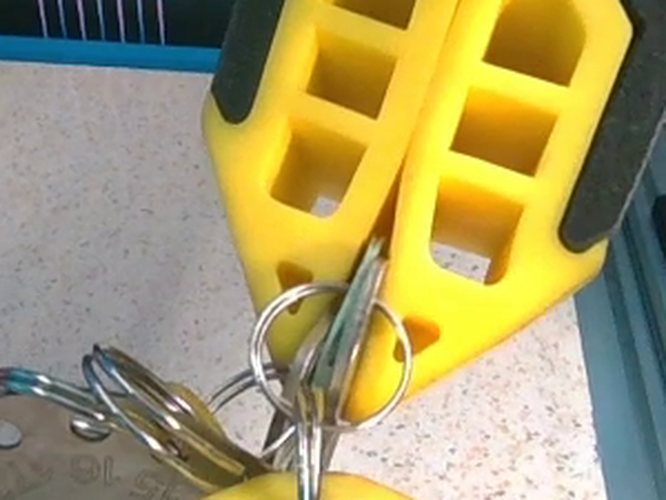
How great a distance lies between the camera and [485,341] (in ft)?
0.34

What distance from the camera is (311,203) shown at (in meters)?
0.11

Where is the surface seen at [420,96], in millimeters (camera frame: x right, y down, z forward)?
(10, -18, 99)

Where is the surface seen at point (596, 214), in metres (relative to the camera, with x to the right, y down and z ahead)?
(0.029, -0.004, 0.098)

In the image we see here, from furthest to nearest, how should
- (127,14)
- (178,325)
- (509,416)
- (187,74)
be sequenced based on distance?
1. (127,14)
2. (187,74)
3. (178,325)
4. (509,416)

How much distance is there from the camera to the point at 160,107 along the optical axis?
0.64m

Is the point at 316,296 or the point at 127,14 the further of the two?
the point at 127,14

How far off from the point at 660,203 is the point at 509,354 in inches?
6.71

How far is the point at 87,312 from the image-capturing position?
1.476 feet

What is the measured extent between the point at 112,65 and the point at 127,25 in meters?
0.05

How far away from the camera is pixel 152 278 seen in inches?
18.65

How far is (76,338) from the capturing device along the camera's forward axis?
1.419ft

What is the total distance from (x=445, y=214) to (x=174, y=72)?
2.021 ft

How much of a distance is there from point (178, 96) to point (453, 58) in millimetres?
581

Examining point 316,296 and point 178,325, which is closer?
point 316,296

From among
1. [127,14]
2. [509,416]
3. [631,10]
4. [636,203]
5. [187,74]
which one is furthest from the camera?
[127,14]

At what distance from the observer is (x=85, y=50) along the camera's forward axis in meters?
0.75

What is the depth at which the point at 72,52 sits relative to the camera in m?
0.75

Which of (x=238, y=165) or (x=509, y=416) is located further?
(x=509, y=416)

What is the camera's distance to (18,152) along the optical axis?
58.2cm

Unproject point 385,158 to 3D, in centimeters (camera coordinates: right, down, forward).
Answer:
(0.6, -1.1, 10.1)

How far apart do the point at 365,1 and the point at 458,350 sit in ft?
0.14

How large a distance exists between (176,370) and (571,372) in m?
0.19
